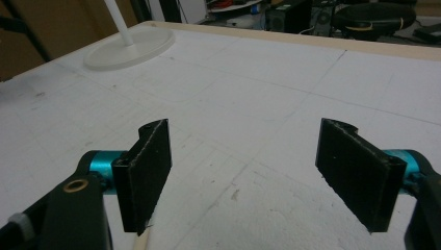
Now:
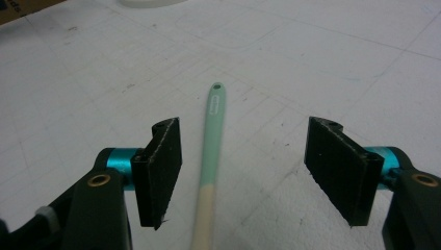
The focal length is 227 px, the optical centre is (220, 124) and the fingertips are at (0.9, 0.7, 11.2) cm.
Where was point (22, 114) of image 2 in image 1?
out of view
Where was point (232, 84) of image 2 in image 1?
[174, 134]
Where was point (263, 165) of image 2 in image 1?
[192, 201]
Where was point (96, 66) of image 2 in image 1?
[59, 128]
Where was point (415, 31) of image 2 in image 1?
[318, 76]
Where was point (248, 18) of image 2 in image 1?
[193, 74]
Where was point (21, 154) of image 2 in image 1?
out of view
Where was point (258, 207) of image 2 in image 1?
[185, 237]
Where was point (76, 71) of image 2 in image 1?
[40, 134]
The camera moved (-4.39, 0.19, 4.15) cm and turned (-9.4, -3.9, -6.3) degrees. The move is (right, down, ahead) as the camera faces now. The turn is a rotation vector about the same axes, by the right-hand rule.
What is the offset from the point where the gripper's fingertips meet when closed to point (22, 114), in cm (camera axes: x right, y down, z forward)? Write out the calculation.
Same point in image 1: out of view, so can't triangulate
Depth by eye ~ 23.4 cm
Right of the camera ~ -20.6 cm
Down from the camera ~ -1.1 cm
From the fingertips = (right, down, depth) - fingertips = (-20.6, -1.1, 23.4) - (0.9, 0.7, 11.2) = (-21.5, -1.8, 12.2) cm
Is that point where the fingertips would close? no
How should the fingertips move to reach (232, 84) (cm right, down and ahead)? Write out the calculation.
Same point in image 1: (174, 134)
Lens distortion: small
Without the rotation = (174, 134) rotated by (9.4, 3.9, 6.3) degrees = (191, 93)
Disparity in x = 191 - 232 = -41 px
Pixels from centre = 191 - 220 = -29 px
Depth = (focal length * move right - pixels from centre * move ahead) / disparity = (227 * (-4.39) - (-29) * 4.15) / (-41) = (-996.53 - (-120.35)) / (-41) = -876.18 / (-41) = 21.4 cm
Right of the camera = (x - centre x) * depth / focal length = (232 - 220) * 21.4 / 227 = 1.1 cm
Down from the camera = (y - centre y) * depth / focal length = (84 - 124) * 21.4 / 227 = -3.8 cm
From the fingertips = (right, down, depth) - fingertips = (1.1, -3.8, 21.4) - (0.9, 0.7, 11.2) = (0.2, -4.5, 10.2) cm
Is that point where the fingertips would close? no
